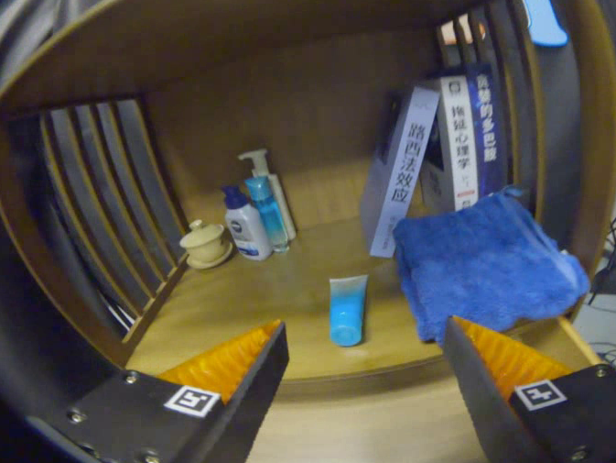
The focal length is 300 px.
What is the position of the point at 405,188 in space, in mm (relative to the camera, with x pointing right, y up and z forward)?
(118, 60, 348)

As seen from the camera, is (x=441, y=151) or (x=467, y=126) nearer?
(x=467, y=126)

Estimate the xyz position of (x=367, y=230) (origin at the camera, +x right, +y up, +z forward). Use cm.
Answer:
(8.9, 0.1, 44.8)

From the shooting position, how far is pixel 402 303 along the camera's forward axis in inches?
12.35

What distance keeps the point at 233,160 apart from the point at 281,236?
172 mm

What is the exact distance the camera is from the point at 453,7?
24.9 cm

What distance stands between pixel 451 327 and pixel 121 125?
1.688ft

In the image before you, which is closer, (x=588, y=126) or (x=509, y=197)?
(x=588, y=126)

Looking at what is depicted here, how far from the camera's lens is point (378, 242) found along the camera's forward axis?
0.395 metres

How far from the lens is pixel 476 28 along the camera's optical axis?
24.4 centimetres

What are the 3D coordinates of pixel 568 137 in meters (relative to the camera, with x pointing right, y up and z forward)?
(0.659, 0.277, 0.516)

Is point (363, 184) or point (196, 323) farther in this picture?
point (363, 184)

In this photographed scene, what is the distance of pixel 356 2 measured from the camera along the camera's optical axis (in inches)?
9.20

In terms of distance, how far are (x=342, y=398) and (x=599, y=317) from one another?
1.211 meters

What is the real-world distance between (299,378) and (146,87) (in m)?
0.526

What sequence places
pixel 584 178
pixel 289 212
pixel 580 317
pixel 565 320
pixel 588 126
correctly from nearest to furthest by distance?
pixel 588 126 < pixel 584 178 < pixel 565 320 < pixel 289 212 < pixel 580 317

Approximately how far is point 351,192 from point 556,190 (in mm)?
603

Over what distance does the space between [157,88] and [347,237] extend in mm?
459

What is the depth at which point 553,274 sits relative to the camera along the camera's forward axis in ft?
0.642

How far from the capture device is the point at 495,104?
27.0cm

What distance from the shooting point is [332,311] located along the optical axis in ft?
0.971

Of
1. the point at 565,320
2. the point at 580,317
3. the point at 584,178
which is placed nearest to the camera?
the point at 584,178

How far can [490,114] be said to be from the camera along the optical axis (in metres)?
0.279
